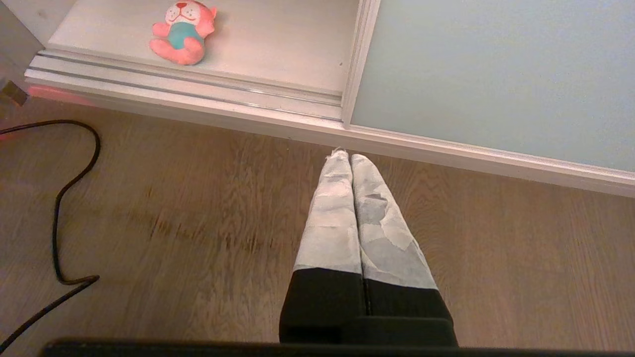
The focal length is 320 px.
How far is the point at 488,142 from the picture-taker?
2.375ft

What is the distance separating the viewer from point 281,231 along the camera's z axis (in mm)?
734

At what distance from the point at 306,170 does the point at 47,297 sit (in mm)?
605

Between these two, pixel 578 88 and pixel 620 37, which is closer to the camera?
pixel 620 37

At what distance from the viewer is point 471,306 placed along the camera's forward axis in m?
0.699

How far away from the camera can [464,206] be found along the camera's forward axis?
791 mm

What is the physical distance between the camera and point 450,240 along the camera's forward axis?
75.5 centimetres

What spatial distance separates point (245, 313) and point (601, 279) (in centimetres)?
81.9

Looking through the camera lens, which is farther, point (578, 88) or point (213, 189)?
point (213, 189)

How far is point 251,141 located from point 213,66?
20.6 cm

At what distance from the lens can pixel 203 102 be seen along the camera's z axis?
76.7 cm

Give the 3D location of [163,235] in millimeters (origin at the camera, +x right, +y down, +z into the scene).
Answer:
(-349, 127, 710)

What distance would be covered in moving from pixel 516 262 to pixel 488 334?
18.5 cm

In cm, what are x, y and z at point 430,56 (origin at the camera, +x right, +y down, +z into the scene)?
(18.4, -20.2, 52.8)

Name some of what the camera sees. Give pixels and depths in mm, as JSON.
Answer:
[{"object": "door", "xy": [486, 74], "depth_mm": 546}, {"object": "floor", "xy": [198, 223], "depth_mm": 726}]

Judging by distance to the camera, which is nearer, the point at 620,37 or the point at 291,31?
the point at 620,37

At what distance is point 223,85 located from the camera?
30.99 inches

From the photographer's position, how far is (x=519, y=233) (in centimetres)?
77.4
